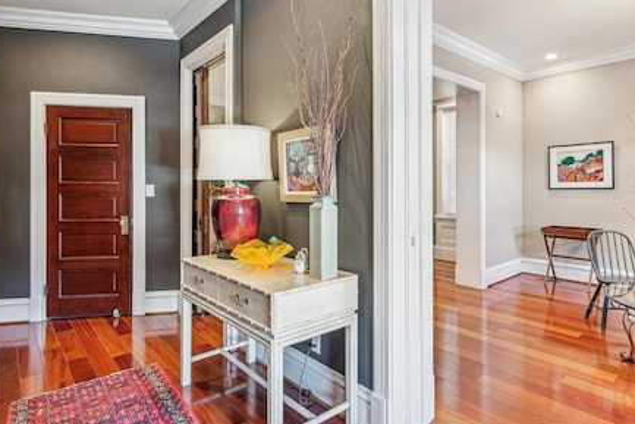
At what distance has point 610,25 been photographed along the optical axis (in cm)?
353

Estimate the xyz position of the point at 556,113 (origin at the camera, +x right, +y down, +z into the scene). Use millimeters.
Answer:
(3074, -1261, 4805)

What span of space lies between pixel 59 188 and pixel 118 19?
65.7 inches

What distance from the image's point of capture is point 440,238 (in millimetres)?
6334

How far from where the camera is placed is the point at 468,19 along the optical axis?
11.6ft

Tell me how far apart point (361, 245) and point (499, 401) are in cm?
123

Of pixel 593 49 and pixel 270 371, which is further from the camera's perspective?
pixel 593 49

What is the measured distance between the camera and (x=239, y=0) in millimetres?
3004

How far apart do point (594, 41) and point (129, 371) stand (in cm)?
518

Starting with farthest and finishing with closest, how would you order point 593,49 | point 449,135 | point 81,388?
1. point 449,135
2. point 593,49
3. point 81,388

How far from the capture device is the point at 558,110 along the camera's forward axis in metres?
4.79

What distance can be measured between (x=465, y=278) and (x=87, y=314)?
3.98 metres

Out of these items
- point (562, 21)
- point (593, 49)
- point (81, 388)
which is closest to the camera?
point (81, 388)

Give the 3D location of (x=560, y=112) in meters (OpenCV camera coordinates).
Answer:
(3.10, -1.27, 4.76)

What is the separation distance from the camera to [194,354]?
10.2 ft

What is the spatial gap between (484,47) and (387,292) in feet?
11.7

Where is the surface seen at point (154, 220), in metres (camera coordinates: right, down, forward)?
(-1.56, 0.07, 4.13)

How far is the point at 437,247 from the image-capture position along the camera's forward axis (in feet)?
20.8

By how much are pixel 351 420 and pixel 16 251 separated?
11.6ft

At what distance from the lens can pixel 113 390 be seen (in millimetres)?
2546

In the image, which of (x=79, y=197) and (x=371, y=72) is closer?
(x=371, y=72)

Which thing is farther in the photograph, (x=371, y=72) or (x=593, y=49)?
(x=593, y=49)

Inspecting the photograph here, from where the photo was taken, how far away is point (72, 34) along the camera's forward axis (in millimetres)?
3926
